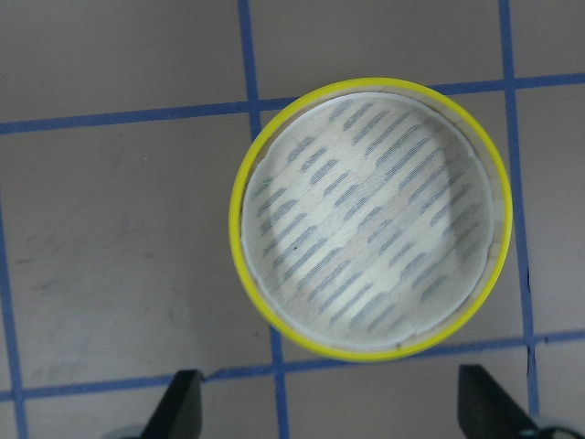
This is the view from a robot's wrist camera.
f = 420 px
The surface at (248, 163) is how far from the camera? In meters, please. Just the number. Answer: 0.323
How far away does the surface at (468, 344) sit from the point where this was shot? In meters, please. Just the number. Answer: 0.396
please estimate depth for the surface at (441, 185)
In meters, please. Just the number. Answer: 0.368
The surface at (20, 390) is how far from the camera? In meters, please. Just the number. Answer: 0.382
How distant is the surface at (20, 390) from the surface at (297, 122)? In meters, please. Just the number. Answer: 0.348
